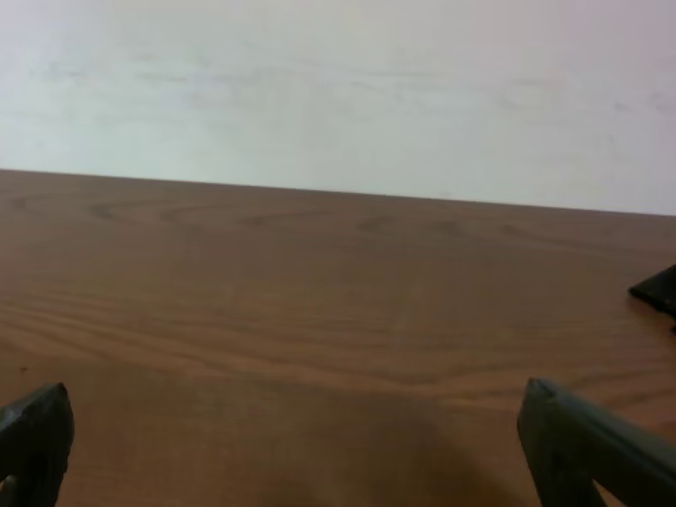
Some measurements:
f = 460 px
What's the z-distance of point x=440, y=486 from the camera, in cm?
around 26.6 cm
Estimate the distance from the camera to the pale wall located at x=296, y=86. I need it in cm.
around 53.9 cm
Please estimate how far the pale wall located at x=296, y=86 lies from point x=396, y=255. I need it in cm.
around 23.5 cm
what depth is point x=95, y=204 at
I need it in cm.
around 54.1 cm
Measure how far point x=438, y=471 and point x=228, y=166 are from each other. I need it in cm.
around 45.1 cm
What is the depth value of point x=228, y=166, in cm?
around 59.5 cm
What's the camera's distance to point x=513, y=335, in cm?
around 38.8 cm
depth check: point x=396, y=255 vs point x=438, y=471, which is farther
point x=396, y=255
